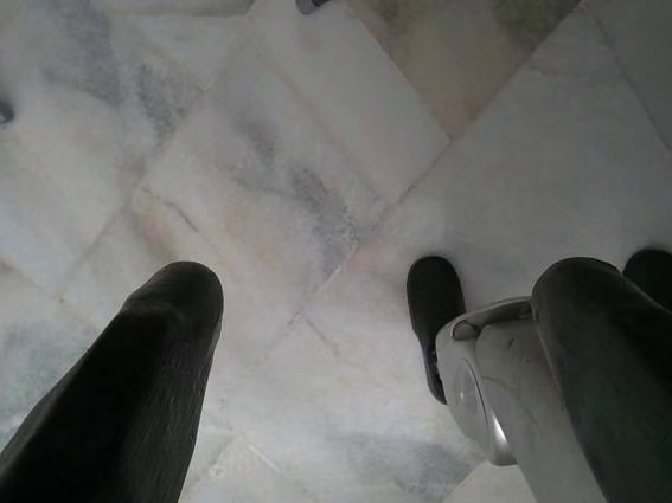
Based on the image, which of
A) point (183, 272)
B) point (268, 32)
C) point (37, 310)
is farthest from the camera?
point (37, 310)

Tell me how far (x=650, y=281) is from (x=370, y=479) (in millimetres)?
421

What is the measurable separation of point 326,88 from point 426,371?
1.214 ft

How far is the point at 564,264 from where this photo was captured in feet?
0.333

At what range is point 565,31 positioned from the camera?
0.561 m

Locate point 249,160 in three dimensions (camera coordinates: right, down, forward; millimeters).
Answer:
(-107, -113, 603)

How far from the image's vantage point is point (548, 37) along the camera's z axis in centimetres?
56.3

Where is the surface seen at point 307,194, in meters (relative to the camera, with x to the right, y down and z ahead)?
(-0.035, -0.070, 0.601)

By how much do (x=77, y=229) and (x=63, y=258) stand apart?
0.044 metres

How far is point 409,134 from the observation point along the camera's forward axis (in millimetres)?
584

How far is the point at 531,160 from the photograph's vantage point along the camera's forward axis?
57.3 centimetres

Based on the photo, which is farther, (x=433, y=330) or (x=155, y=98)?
(x=155, y=98)

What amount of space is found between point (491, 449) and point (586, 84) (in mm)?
466

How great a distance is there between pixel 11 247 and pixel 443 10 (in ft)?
2.044

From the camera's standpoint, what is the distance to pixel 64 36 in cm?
60.9

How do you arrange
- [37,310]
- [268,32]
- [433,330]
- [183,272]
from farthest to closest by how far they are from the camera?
1. [37,310]
2. [268,32]
3. [433,330]
4. [183,272]

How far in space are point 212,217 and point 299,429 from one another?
0.295 meters

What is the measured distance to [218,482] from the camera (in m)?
0.637

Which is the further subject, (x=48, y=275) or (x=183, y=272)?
(x=48, y=275)

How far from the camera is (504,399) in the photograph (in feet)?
0.739

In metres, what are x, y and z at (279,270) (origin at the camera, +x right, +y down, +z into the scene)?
(-0.072, 0.024, 0.611)

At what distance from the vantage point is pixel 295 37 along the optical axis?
0.587 m

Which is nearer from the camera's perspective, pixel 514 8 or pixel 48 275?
pixel 514 8
